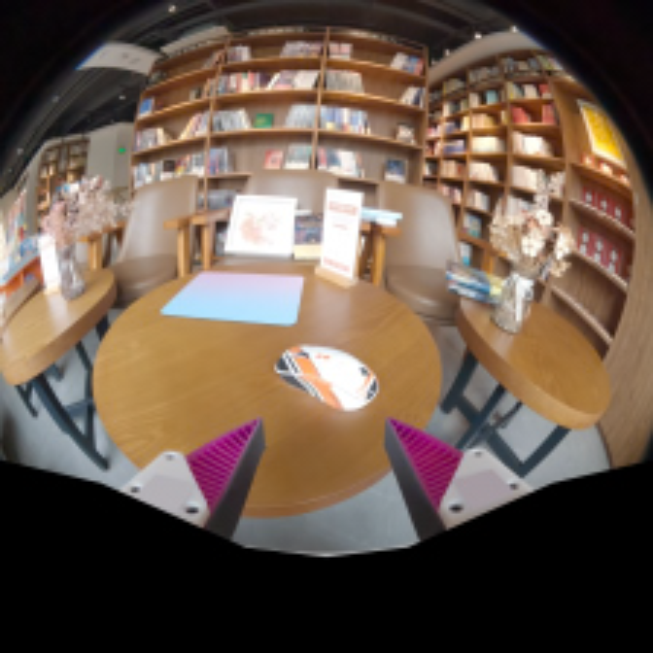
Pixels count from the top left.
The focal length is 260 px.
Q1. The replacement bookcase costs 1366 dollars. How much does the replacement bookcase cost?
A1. The replacement bookcase costs 1366 dollars.

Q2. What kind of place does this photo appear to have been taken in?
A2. It appears to be a seating area in a library or bookshop.

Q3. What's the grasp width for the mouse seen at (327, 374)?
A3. ~6.6cm

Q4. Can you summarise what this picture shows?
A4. A two-fingered gripper faces a round wooden table holding a patterned mouse, a pastel mat and a small sign, with chairs and full bookshelves behind.

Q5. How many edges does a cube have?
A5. A cube has twelve edges.

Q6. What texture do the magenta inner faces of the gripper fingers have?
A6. Parallel ridges

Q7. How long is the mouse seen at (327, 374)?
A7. ~12.0cm

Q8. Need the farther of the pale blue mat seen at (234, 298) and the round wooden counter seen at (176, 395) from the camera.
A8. the pale blue mat

